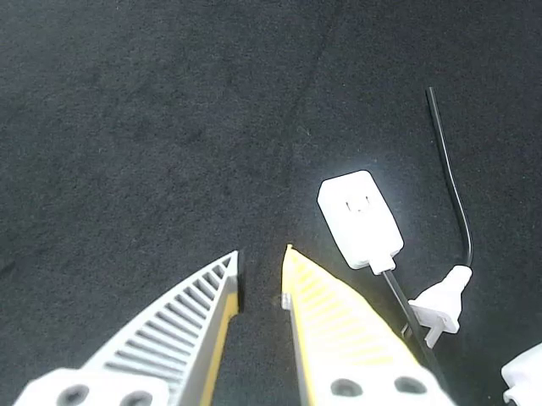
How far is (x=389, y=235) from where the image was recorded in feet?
0.660

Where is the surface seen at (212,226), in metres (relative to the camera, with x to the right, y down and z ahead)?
(-0.028, 0.016, 0.222)

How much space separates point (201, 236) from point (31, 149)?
12.6 centimetres

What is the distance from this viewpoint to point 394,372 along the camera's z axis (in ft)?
0.252

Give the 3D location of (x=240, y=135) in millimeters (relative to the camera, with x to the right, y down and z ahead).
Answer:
(-14, -41, 251)

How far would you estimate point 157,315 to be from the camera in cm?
9.6

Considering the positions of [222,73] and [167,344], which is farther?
[222,73]

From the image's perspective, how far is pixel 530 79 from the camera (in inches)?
10.93

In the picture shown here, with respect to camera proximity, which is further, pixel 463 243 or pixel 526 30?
pixel 526 30

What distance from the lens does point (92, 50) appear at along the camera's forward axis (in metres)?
0.286

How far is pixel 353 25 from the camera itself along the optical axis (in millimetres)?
301

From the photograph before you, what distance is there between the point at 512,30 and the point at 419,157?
0.507 feet

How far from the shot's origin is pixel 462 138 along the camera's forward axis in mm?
252

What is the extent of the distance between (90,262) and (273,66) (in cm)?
18.0

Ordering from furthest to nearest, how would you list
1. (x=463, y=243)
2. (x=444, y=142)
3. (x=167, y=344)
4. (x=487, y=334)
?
(x=444, y=142)
(x=463, y=243)
(x=487, y=334)
(x=167, y=344)

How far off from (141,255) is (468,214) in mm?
189

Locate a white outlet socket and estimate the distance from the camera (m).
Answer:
(360,219), 0.203 m

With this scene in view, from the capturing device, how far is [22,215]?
22.4 cm

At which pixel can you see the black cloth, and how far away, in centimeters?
(127, 127), 25.4 centimeters
